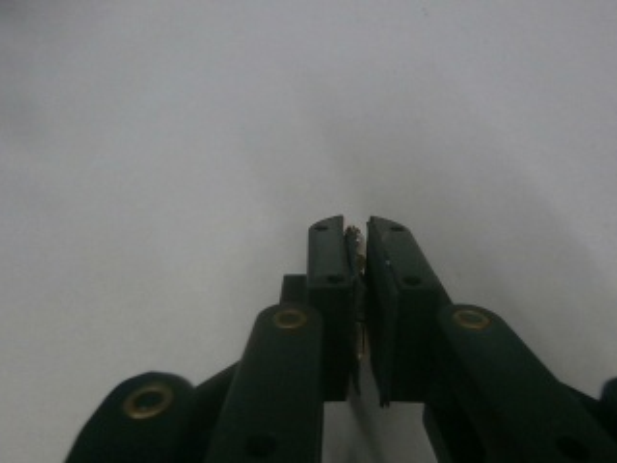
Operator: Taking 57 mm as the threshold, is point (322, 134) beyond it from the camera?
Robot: Yes.
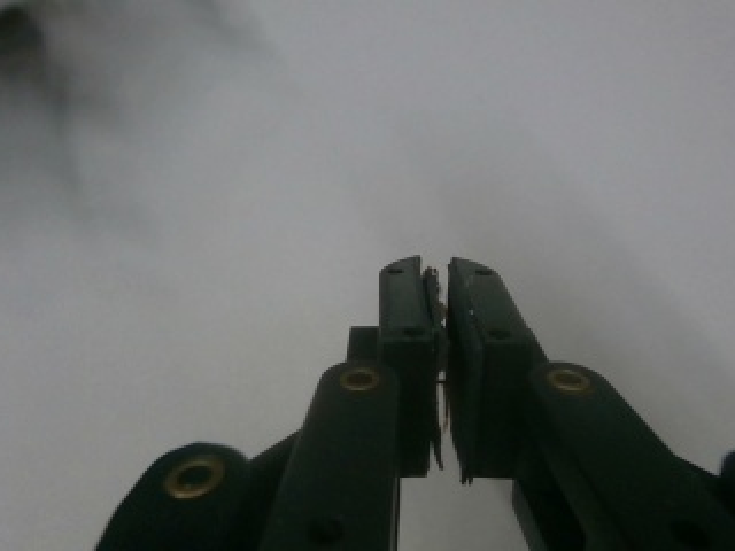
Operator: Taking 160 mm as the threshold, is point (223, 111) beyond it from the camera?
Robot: Yes.
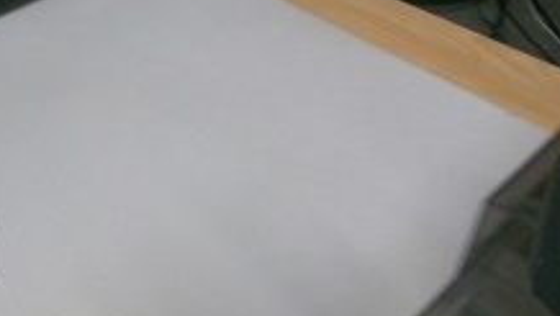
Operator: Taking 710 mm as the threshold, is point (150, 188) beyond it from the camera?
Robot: No.
